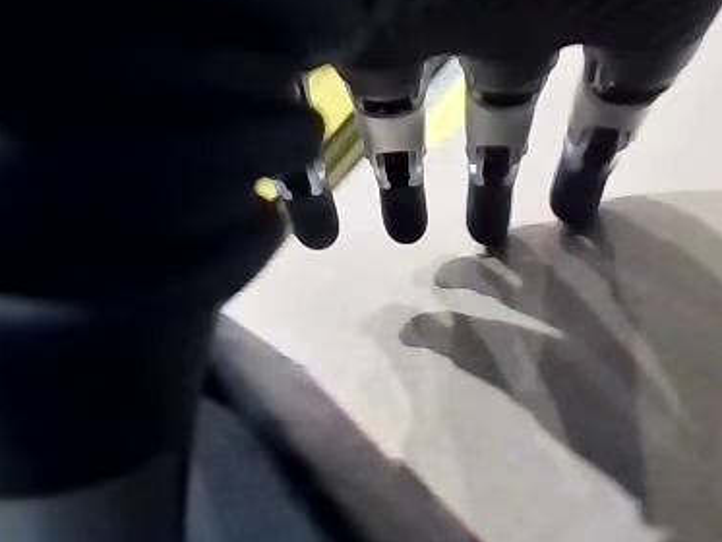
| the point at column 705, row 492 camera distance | 10.8 cm |
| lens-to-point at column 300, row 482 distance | 14.5 cm |
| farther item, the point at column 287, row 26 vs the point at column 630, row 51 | the point at column 630, row 51 |
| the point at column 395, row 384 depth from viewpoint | 17.2 cm |
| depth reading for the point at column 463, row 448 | 14.7 cm |
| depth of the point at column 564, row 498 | 12.5 cm |
